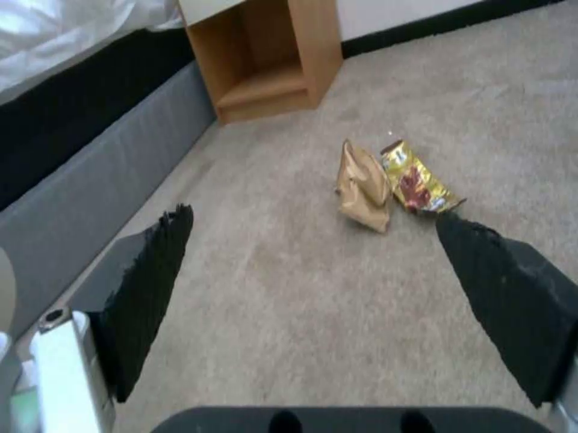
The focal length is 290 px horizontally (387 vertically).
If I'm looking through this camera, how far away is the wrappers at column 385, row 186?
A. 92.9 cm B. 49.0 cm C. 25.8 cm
B. 49.0 cm
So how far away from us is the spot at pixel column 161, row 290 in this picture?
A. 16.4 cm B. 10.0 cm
B. 10.0 cm
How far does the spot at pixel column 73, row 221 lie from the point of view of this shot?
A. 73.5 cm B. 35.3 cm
A. 73.5 cm
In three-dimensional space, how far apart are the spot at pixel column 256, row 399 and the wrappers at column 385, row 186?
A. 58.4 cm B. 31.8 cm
B. 31.8 cm
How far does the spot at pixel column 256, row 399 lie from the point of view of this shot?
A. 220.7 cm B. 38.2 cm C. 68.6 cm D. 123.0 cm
B. 38.2 cm
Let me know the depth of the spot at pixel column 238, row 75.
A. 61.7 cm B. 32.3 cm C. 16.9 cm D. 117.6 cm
D. 117.6 cm
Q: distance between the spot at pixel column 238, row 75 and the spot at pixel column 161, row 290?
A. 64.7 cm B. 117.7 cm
B. 117.7 cm
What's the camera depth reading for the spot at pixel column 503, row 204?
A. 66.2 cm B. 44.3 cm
B. 44.3 cm
